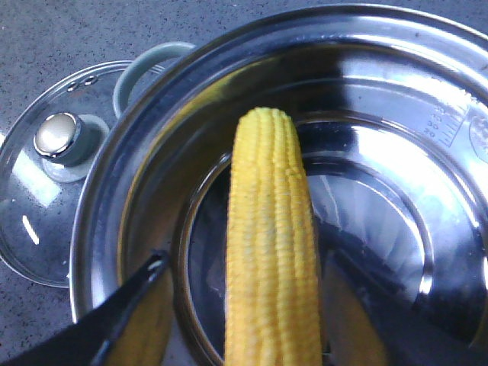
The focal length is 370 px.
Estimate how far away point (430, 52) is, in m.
0.191
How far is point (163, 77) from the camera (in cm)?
20.3
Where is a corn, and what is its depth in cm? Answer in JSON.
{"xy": [273, 318], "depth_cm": 11.8}
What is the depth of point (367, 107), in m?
0.233
